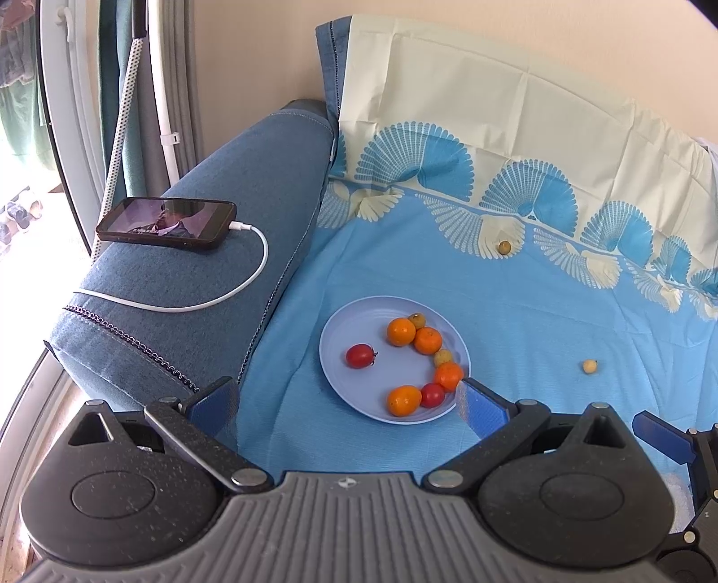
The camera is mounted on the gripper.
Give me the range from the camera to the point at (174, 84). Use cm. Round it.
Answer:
Roughly 66 centimeters.
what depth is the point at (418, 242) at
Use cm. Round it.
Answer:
Depth: 58 centimeters.
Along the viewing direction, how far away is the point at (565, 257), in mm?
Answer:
I'd say 632 millimeters.
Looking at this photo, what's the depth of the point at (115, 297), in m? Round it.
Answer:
Close to 0.23 meters.
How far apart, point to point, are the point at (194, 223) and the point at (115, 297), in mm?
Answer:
Approximately 112 millimeters.
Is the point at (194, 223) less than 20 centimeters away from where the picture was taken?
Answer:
No
